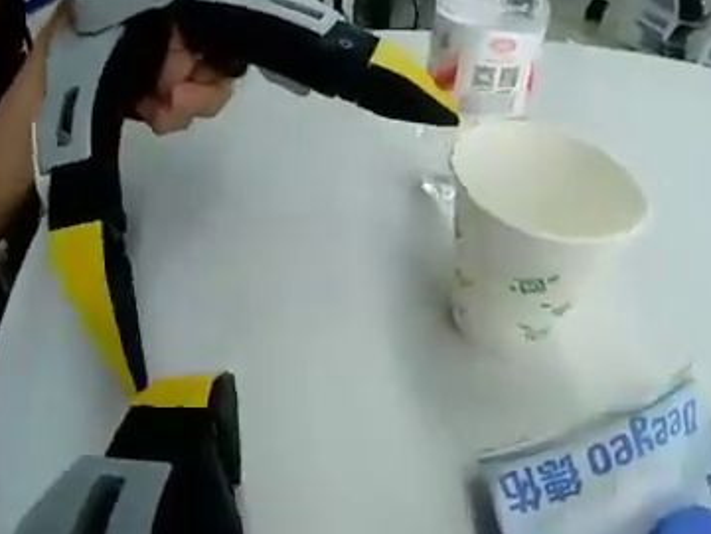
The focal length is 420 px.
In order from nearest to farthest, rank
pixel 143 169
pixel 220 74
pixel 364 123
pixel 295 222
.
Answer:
1. pixel 220 74
2. pixel 295 222
3. pixel 143 169
4. pixel 364 123

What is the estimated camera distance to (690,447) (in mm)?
125

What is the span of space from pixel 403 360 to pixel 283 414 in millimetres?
58

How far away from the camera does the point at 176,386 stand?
105 mm

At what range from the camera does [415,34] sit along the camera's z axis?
48.3 centimetres

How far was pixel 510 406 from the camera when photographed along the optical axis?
164mm

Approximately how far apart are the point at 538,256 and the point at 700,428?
11.5cm

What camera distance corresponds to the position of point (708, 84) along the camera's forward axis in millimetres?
463

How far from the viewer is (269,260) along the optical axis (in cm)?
22.6

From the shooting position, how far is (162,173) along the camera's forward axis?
28.1 centimetres

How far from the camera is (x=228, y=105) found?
0.350 meters

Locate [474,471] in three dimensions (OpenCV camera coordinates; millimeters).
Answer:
(41, 82, 147)

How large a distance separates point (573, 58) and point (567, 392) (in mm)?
509

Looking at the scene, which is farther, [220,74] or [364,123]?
[364,123]

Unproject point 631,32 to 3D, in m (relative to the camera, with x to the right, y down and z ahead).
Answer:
(2.268, -1.984, 2.587)

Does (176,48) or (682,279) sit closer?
(176,48)

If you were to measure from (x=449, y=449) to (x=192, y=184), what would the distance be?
0.741 ft

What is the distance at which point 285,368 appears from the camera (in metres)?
0.182

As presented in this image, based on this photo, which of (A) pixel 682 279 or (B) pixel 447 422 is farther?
(A) pixel 682 279

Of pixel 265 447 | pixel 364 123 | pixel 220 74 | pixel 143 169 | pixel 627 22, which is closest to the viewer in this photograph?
pixel 265 447

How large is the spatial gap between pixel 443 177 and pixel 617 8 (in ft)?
15.080

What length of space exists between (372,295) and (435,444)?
80 millimetres

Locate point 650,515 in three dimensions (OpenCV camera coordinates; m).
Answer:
(0.101, 0.105, 0.113)
